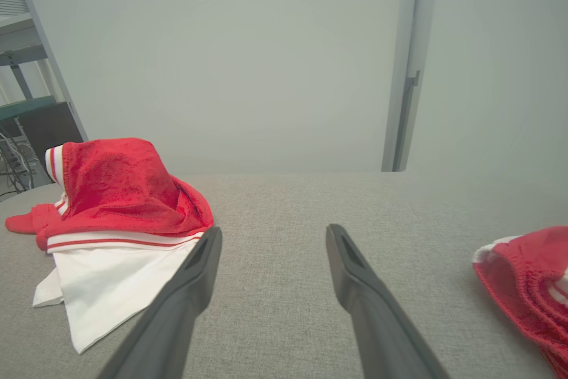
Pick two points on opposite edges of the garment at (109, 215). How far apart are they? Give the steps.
Actual size ≈ 18.4 cm
Opposite edges: (35, 289), (162, 163)
Size in the image = sqrt((162 - 35)^2 + (289 - 163)^2) = 179 px
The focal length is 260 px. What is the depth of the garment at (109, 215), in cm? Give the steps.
Distance from the camera = focal length * actual size / size in the image = 260 * 18.4 / 179 = 26.7 cm
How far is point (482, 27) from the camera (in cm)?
51.7
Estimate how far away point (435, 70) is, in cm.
57.3
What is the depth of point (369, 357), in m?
0.064
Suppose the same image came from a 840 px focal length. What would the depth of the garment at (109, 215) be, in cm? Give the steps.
Distance from the camera = focal length * actual size / size in the image = 840 * 18.4 / 179 = 86.3 cm
